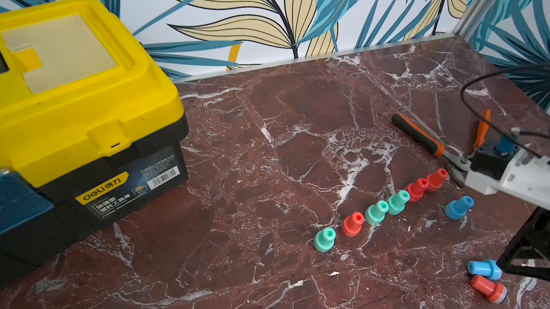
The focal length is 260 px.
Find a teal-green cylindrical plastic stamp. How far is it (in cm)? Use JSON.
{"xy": [376, 211], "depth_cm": 36.9}
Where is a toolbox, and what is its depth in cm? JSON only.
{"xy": [54, 126], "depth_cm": 20.8}
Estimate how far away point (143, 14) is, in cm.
41.3
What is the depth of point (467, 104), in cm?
54.4
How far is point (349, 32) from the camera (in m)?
0.608
